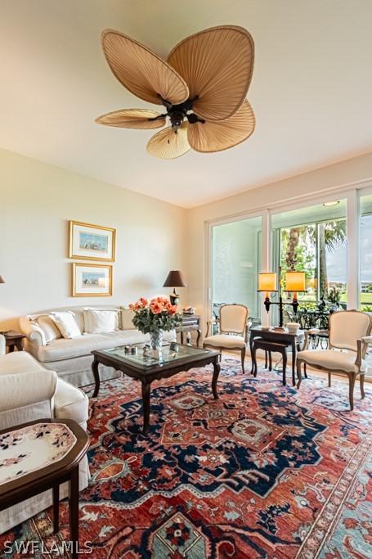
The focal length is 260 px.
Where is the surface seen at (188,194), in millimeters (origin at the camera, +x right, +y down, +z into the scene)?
(47, -1623, 5004)

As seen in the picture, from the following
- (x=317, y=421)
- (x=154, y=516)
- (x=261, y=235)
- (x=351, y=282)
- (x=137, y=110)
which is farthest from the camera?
(x=261, y=235)

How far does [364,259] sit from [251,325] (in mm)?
2005

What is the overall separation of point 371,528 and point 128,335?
3.08 meters

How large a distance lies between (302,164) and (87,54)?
299 centimetres

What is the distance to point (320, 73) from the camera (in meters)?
2.15

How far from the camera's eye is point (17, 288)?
3562 millimetres

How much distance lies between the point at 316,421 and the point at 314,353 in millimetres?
839

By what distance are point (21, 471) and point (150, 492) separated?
32.9 inches

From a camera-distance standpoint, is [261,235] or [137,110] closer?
[137,110]

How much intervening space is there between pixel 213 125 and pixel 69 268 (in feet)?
9.93

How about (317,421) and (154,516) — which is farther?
(317,421)

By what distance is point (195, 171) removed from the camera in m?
3.98

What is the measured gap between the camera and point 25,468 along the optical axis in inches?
39.7

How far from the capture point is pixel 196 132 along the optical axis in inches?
87.5

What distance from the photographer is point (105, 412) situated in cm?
247

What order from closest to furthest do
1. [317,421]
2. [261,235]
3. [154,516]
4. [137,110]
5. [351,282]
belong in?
[154,516] → [137,110] → [317,421] → [351,282] → [261,235]

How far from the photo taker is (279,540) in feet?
4.06

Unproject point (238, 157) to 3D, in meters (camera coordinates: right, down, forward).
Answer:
(0.71, -1.65, 3.54)

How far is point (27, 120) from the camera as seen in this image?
2.82 metres

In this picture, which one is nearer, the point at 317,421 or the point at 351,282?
the point at 317,421

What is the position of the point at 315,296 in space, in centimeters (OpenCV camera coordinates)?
(203, 27, 412)

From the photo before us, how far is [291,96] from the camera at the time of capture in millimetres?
2410
